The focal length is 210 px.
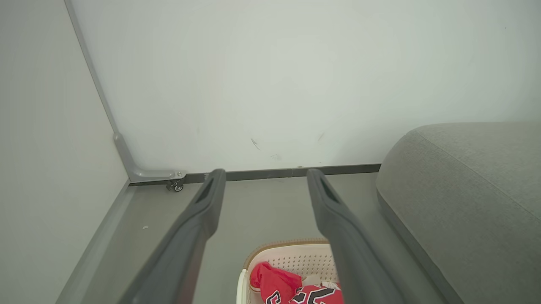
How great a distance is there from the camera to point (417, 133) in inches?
22.73

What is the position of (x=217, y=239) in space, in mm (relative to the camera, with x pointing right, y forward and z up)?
(-174, 664, -255)

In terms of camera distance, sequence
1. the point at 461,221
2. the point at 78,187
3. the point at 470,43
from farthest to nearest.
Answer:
1. the point at 470,43
2. the point at 78,187
3. the point at 461,221

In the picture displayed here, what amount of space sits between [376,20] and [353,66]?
145 mm

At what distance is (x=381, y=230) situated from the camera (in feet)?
2.329

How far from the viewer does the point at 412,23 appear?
0.635 metres

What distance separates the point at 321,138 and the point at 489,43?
0.680 m

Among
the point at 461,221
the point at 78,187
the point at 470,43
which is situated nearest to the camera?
the point at 461,221

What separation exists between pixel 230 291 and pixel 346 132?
2.304ft

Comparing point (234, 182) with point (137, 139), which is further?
point (234, 182)

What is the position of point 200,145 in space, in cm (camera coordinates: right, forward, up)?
(-27.6, 81.0, 6.2)

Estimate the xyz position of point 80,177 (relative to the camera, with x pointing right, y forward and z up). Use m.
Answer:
(-0.519, 0.543, -0.045)

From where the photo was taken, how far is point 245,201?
81.4cm

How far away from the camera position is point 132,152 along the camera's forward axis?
78.5 cm

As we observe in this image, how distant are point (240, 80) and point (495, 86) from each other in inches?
40.11

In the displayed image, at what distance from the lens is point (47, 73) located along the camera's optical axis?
462 mm

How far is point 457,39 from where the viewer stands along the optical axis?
0.667 meters

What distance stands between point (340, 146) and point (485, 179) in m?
0.521

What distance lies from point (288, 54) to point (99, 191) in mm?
728

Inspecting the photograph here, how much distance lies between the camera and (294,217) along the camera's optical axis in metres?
0.753

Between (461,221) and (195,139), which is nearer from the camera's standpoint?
(461,221)

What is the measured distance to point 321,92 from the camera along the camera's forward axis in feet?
2.452

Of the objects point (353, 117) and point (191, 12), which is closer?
point (191, 12)
